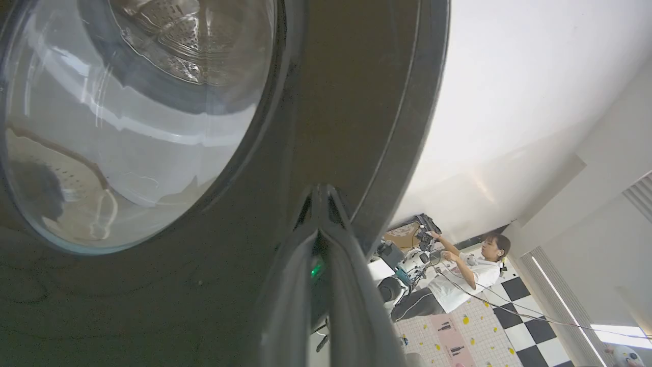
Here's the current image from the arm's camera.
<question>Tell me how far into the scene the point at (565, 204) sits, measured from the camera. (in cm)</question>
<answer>Roughly 245.8 cm from the viewpoint.</answer>
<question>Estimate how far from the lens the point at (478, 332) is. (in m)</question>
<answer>I'd estimate 2.743 m.</answer>
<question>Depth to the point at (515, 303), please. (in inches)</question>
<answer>That's 110.6 in.</answer>
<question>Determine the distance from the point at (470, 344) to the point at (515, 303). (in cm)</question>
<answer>My estimate is 73.3 cm.</answer>
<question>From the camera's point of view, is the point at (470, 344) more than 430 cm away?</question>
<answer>no</answer>
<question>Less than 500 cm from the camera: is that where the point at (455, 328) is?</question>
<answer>yes</answer>
